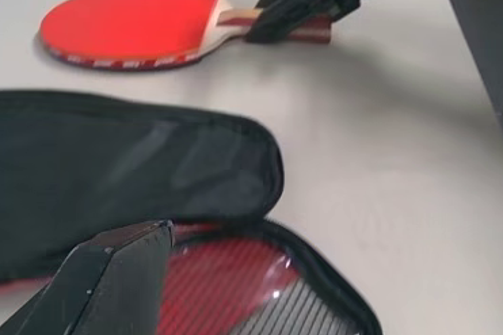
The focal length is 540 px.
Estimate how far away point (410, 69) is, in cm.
43.4
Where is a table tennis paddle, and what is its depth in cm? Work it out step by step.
Pixel: (153, 25)
Edge pixels: (41, 27), (248, 27)
Size in the image = 248 - 41 = 207 px
Physical size ≈ 17.7 cm
Depth = focal length · physical size / size in the image = 540 · 17.7 / 207 = 46.2 cm
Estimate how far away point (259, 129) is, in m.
0.35
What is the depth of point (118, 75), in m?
0.42
